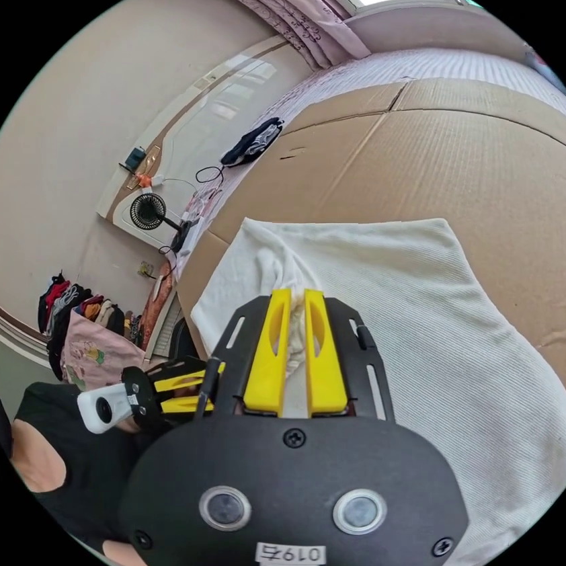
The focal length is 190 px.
<question>What is the distance between the point at column 423, row 277 and the point at column 417, row 302, measured point to point in centimetres?</question>
<answer>3.7 cm</answer>
<question>So how far away from us is the point at column 279, row 208 in this picture in centimetres?</question>
<answer>57.0 cm</answer>
<question>Let me know the depth of the point at column 417, row 302. Answer in centimetres.</question>
<answer>22.1 cm</answer>
<question>Which sits further from the lens, the point at column 423, row 277 or the point at column 125, row 302?</question>
<answer>the point at column 125, row 302</answer>
<question>Based on this photo, what's the distance between the point at column 279, row 208 and the point at column 125, row 302 in centimetres?</question>
<answer>228.3 cm</answer>
<question>i need the depth for the point at column 378, row 181
Answer in centimetres.</question>
<answer>36.3 cm</answer>
